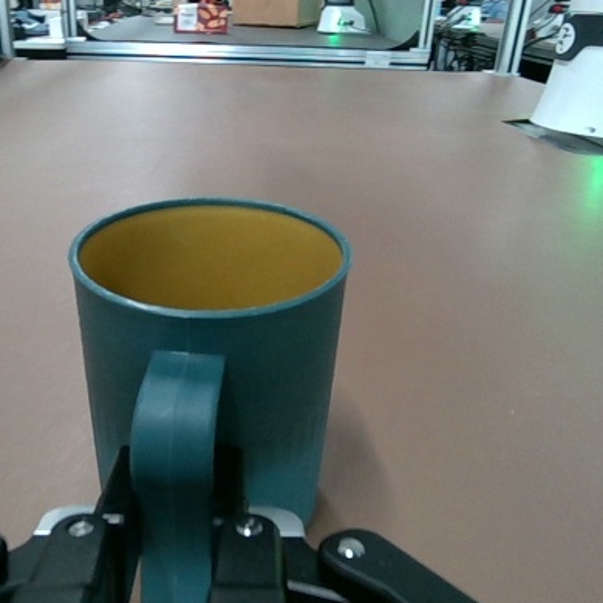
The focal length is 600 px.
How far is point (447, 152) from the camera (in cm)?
68.8
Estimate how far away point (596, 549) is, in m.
0.193
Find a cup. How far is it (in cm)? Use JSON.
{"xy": [209, 296], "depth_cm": 21.2}
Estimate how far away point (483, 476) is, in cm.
22.1
